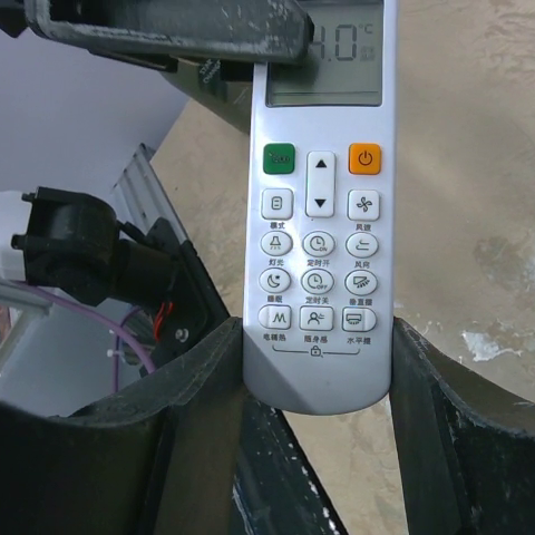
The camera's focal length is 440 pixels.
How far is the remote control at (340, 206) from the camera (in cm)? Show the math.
Physical span ≈ 4.4 cm
Opposite edges: (248, 205), (393, 208)
Apparent span = √((393 − 248)² + (208 − 205)²) = 145 px
Depth = focal length × physical span ÷ apparent span = 440 × 4.4 ÷ 145 = 13.4 cm
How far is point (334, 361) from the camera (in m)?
0.13
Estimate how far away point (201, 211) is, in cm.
49.9
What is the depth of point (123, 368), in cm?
50.0
